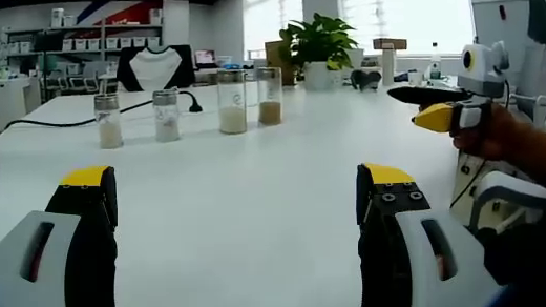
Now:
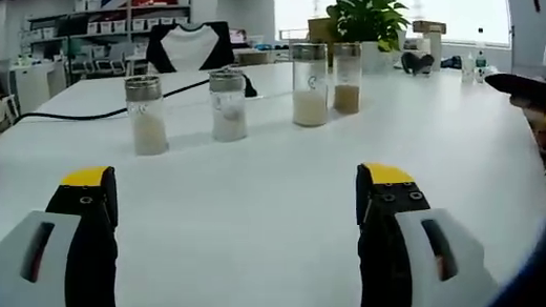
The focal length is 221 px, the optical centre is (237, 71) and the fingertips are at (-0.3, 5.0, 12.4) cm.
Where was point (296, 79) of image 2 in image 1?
[221, 97]
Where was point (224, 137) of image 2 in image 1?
[162, 139]
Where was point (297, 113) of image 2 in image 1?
[223, 123]
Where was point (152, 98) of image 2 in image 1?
[111, 109]
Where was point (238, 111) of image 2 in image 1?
[172, 120]
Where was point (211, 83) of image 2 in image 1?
[155, 100]
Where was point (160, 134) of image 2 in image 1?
[117, 136]
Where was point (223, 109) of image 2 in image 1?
[163, 119]
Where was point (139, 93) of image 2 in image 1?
[103, 105]
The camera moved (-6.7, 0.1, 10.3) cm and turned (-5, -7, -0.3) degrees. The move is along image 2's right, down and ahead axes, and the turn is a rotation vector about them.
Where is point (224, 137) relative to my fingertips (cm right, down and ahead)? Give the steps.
Same point in image 1: (162, 139)
Lens distortion: too large to triangulate
Estimated depth ≈ 27.7 cm
Right of the camera ≈ -1.8 cm
Down from the camera ≈ 8.5 cm
Offset = (right, down, depth) - fingertips = (-1.8, 8.5, 27.7) - (-0.3, 5.0, 12.4) = (-1.5, 3.5, 15.3) cm
Between the fingers? no
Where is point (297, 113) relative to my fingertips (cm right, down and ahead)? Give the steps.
Same point in image 1: (223, 123)
Lens distortion: too large to triangulate
Estimated depth ≈ 31.7 cm
Right of the camera ≈ 8.9 cm
Down from the camera ≈ 6.2 cm
Offset = (right, down, depth) - fingertips = (8.9, 6.2, 31.7) - (-0.3, 5.0, 12.4) = (9.2, 1.2, 19.3) cm
Between the fingers? no
